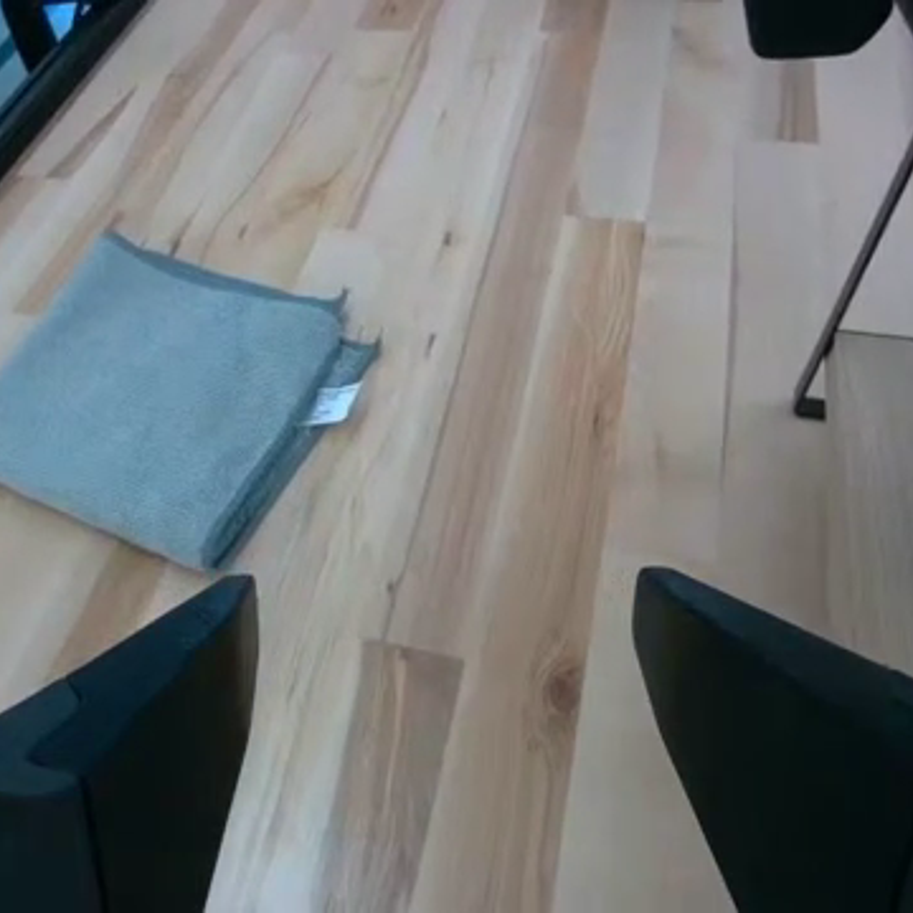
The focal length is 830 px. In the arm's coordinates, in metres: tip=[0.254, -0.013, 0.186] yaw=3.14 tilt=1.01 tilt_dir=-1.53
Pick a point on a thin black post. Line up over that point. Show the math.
Thin black post: at (868, 242)
Spot straight below the gripper: (443, 903)
Gap right in the image ≈ 0.167 m
Gap up in the image ≈ 0.194 m
Image right, in the arm's axes = (cos(yaw), sin(yaw)) = (cos(3.14), sin(3.14)) = (-1.000, 0.002)
Image up, in the arm's axes = (-sin(yaw), cos(yaw)) = (-0.002, -1.000)
Move = gap right * image right + gap up * image up = 0.167 * (-1.000, 0.002) + 0.194 * (-0.002, -1.000) = (-0.167, -0.194) m
New position = tip + move = (0.254, -0.013) + (-0.167, -0.194) = (0.087, -0.207) m
Length of the move = sqrt((-0.167)^2 + (-0.194)^2) = 0.256 m
Lined up to begin with (within 0.02 m)? 0.256 >= 0.02, so no
